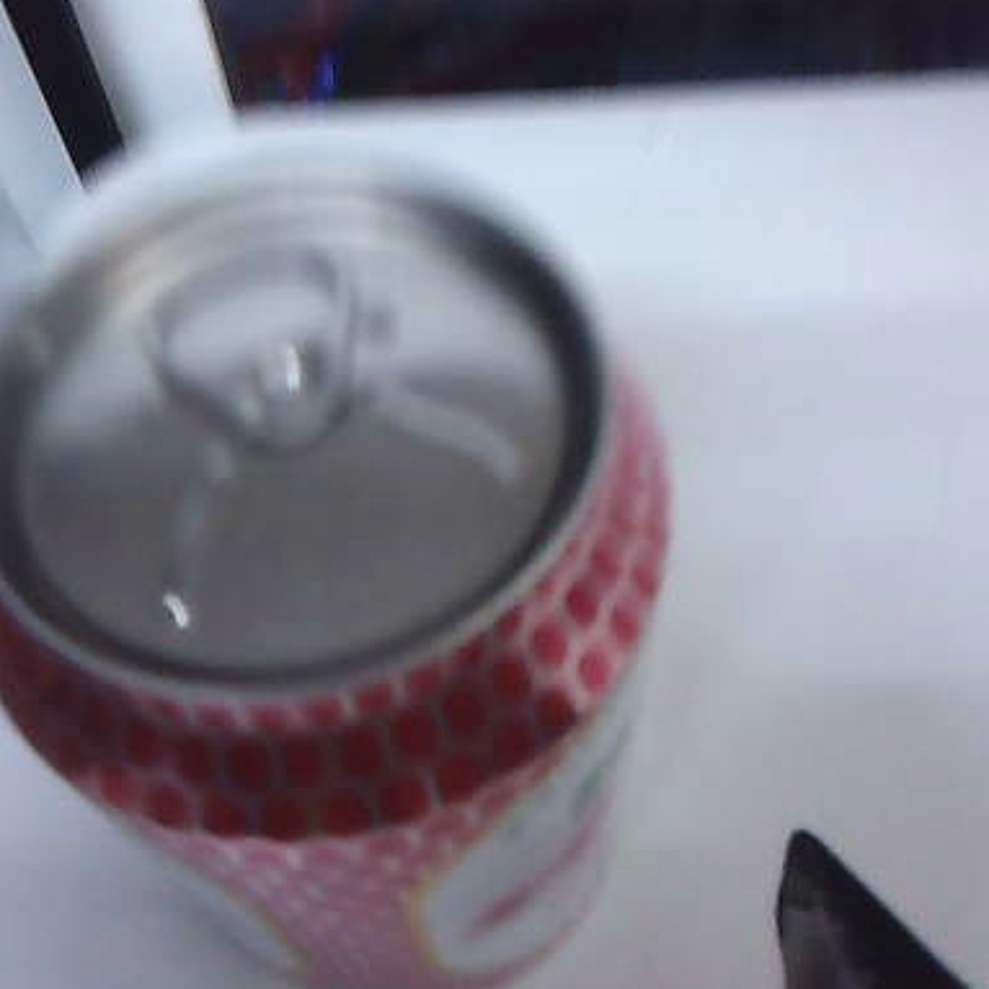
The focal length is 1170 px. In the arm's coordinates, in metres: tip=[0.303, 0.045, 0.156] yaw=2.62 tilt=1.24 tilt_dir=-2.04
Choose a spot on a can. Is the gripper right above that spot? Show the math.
Can: pixel (311, 602)
Where the gripper would land: (315, 848)
Offset right in the picture ≈ 0.001 m
Offset up in the picture ≈ 0.014 m
Picture right, in the arm's axes = (cos(yaw), sin(yaw)) = (cos(2.62), sin(2.62)) = (-0.867, 0.498)
Picture up, in the arm's axes = (-sin(yaw), cos(yaw)) = (-0.498, -0.867)
Move = offset right × picture right + offset up × picture up = 0.001 × (-0.867, 0.498) + 0.014 × (-0.498, -0.867) = (-0.008, -0.012) m
New position = tip + move = (0.303, 0.045) + (-0.008, -0.012) = (0.295, 0.033) m
Length of the move = √((-0.008)² + (-0.012)²) = 0.014 m
Lined up (within 0.02 m)? 0.014 < 0.02, so yes
